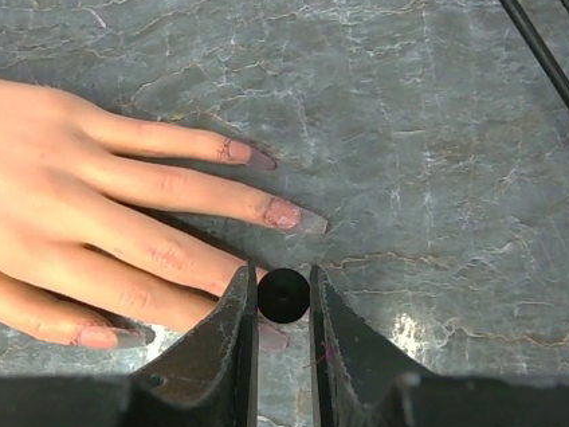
Between the small round black cap at pixel (283, 296) and the spot at (271, 114), the greater distance from the camera belongs to the spot at (271, 114).
Relative to the camera, the spot at (317, 202) sits at a depth of 204 mm.
In terms of distance to the camera, between the spot at (507, 407) and the spot at (109, 116) the larger belongs to the spot at (109, 116).
The camera sees the spot at (278, 98) at a depth of 210 mm.
The estimated depth of the spot at (108, 341) from the camera is 197 mm.
The z-distance from the camera to the spot at (201, 308) is 189 mm.
